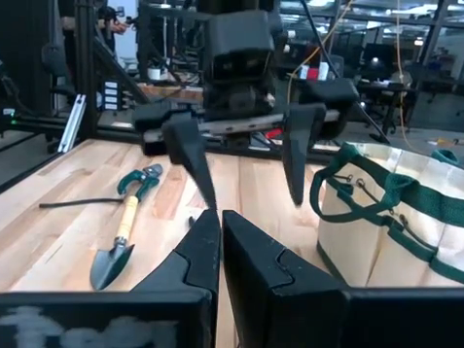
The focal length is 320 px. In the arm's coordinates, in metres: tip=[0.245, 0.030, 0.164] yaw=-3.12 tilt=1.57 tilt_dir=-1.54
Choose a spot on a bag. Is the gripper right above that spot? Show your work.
Bag: at (412, 213)
Going straight down, the gripper lands: below the image
Offset right in the image ≈ 0.163 m
Offset up in the image ≈ 0.128 m
Image right, in the arm's axes = (cos(yaw), sin(yaw)) = (cos(-3.12), sin(-3.12)) = (-1.000, -0.022)
Image up, in the arm's axes = (-sin(yaw), cos(yaw)) = (0.022, -1.000)
Move = offset right × image right + offset up × image up = 0.163 × (-1.000, -0.022) + 0.128 × (0.022, -1.000) = (-0.160, -0.132) m
Goal = tip + move = (0.245, 0.030) + (-0.160, -0.132) = (0.085, -0.102) m
Distance to move = √((-0.160)² + (-0.132)²) = 0.207 m
Lined up (within 0.02 m)? 0.207 ≥ 0.02, so no
